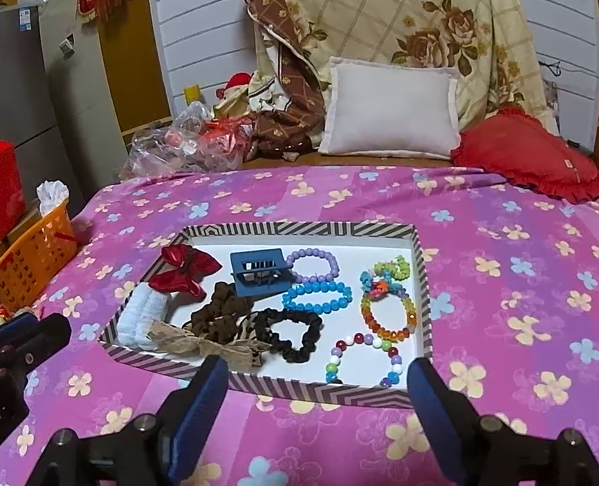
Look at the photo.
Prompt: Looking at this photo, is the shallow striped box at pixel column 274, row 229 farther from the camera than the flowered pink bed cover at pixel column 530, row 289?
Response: yes

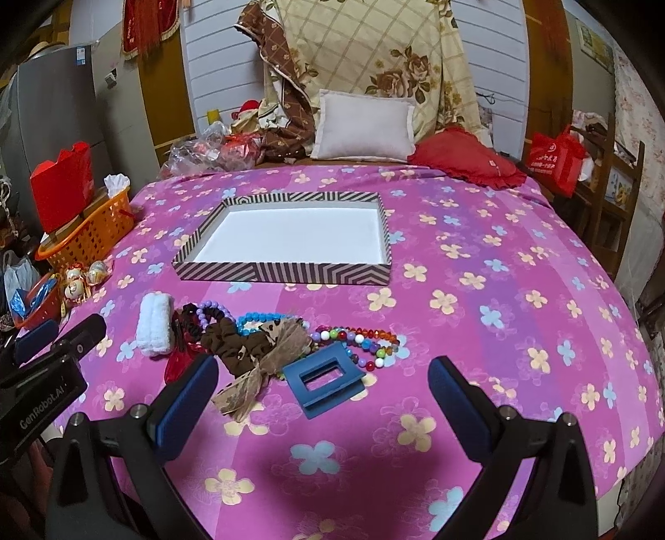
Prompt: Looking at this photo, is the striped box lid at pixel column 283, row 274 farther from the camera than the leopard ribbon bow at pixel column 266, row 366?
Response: yes

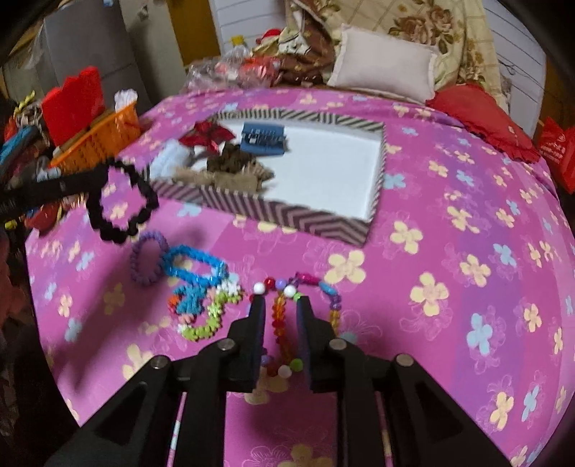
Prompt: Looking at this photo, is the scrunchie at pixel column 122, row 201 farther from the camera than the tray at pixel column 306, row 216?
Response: yes

